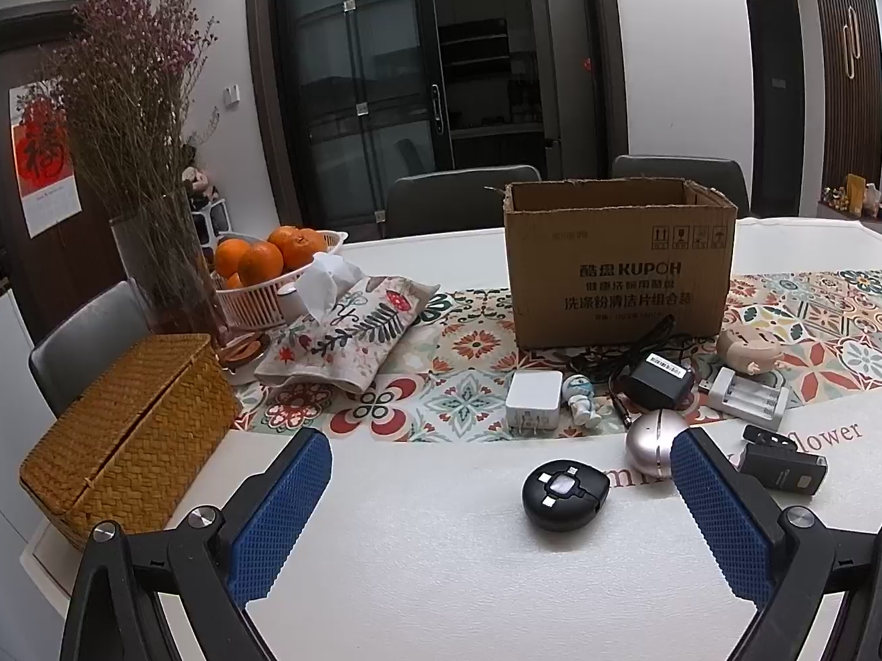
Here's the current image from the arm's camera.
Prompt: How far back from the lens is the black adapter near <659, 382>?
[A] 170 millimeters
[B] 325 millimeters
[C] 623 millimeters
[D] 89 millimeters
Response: B

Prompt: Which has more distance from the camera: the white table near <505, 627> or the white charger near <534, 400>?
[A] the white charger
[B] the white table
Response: A

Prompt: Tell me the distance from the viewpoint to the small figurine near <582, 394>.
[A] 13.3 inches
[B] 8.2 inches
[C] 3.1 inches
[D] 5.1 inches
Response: A

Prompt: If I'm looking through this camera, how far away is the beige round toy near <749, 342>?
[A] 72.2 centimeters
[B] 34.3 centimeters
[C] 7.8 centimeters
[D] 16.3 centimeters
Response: B

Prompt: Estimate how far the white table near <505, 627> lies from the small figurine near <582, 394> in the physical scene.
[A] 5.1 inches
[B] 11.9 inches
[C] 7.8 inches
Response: C

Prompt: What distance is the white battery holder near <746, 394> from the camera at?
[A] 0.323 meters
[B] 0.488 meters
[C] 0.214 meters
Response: A

